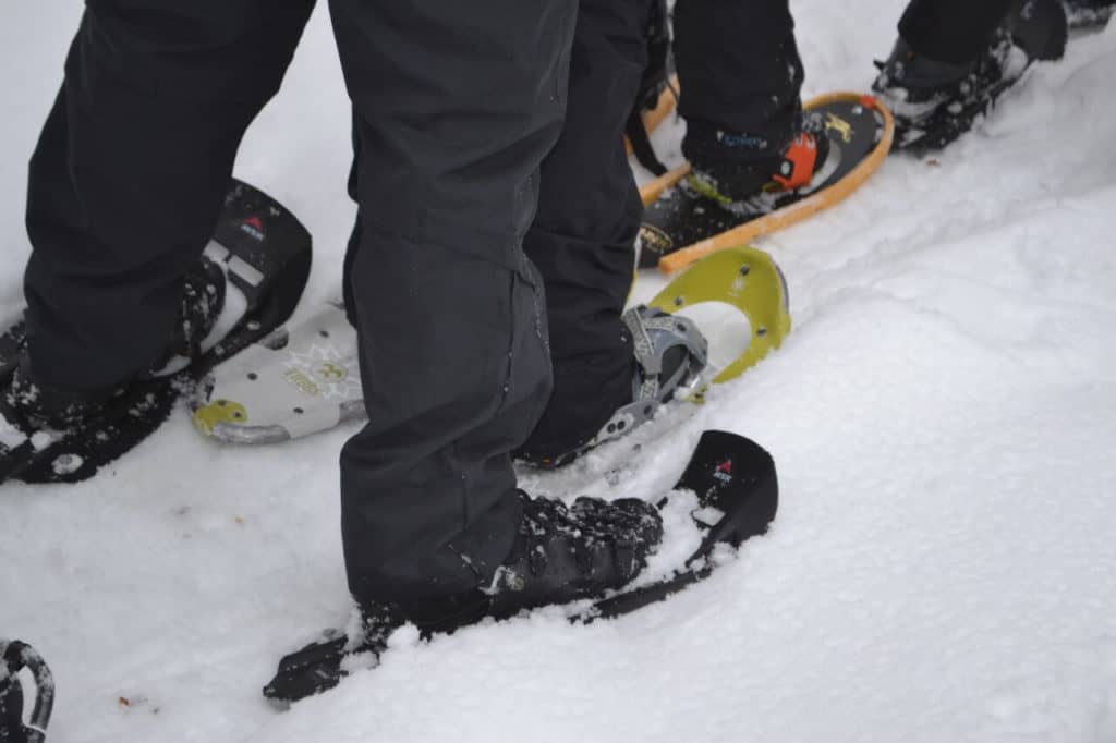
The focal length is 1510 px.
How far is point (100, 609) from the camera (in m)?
1.25
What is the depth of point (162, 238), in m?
1.24
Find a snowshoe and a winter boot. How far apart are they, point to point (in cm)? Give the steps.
Snowshoe: pixel (558, 564), depth ~ 115.9 cm
Winter boot: pixel (514, 586), depth ~ 113.7 cm
Gap across the image ~ 3.5 cm
Depth gap = 115.9 - 113.7 = 2.2 cm
Total distance = sqrt(gap across the image**2 + depth gap**2) = sqrt(3.5**2 + 2.2**2) = 4.1 cm
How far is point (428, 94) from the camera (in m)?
0.97
